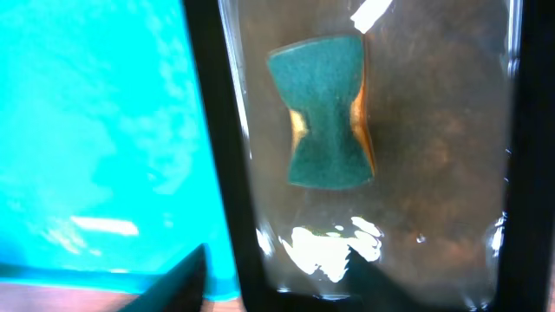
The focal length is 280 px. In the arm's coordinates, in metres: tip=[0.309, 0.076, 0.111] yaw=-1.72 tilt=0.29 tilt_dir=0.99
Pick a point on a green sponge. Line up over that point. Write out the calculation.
Green sponge: at (328, 113)
Spot straight below the gripper: (316, 161)
Error right in the image ~ 0.006 m
Error up in the image ~ 0.033 m
Image right, in the arm's axes = (cos(yaw), sin(yaw)) = (cos(-1.72), sin(-1.72)) = (-0.149, -0.989)
Image up, in the arm's axes = (-sin(yaw), cos(yaw)) = (0.989, -0.149)
Move = error right * image right + error up * image up = 0.006 * (-0.149, -0.989) + 0.033 * (0.989, -0.149) = (0.032, -0.011) m
New position = tip + move = (0.309, 0.076) + (0.032, -0.011) = (0.341, 0.065) m
Length of the move = sqrt(0.032**2 + (-0.011)**2) = 0.034 m
Lined up before the move (within 0.02 m)? 0.034 >= 0.02, so no
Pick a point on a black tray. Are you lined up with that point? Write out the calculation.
Black tray: at (217, 130)
Spot straight below the gripper: (316, 161)
Error right in the image ~ -0.068 m
Error up in the image ~ 0.019 m
Image right, in the arm's axes = (cos(yaw), sin(yaw)) = (cos(-1.72), sin(-1.72)) = (-0.149, -0.989)
Image up, in the arm's axes = (-sin(yaw), cos(yaw)) = (0.989, -0.149)
Move = error right * image right + error up * image up = -0.068 * (-0.149, -0.989) + 0.019 * (0.989, -0.149) = (0.029, 0.064) m
New position = tip + move = (0.309, 0.076) + (0.029, 0.064) = (0.338, 0.140) m
Length of the move = sqrt(0.029**2 + 0.064**2) = 0.070 m
Lined up (within 0.02 m)? 0.070 >= 0.02, so no
